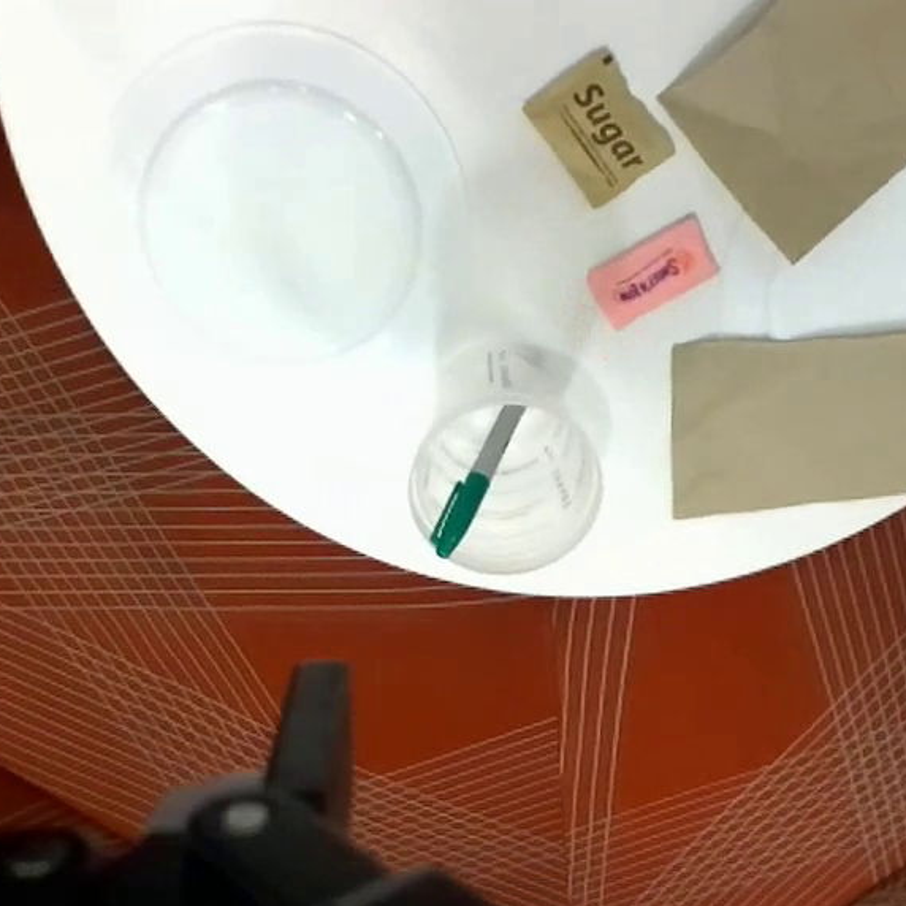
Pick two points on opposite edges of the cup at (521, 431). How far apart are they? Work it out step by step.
Actual size: about 12.7 cm
Edges: (481, 571), (544, 353)
Apparent size = sqrt((544 - 481)^2 + (571 - 353)^2) = 227 px
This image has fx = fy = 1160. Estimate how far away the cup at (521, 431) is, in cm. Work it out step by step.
Distance from the camera = focal length * actual size / apparent size = 1160 * 12.7 / 227 = 64.9 cm
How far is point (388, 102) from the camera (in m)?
0.568
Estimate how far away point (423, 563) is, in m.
0.707
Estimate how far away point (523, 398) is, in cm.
58.7
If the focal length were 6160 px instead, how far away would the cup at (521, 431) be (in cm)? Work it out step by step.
Distance from the camera = focal length * actual size / apparent size = 6160 * 12.7 / 227 = 344.6 cm
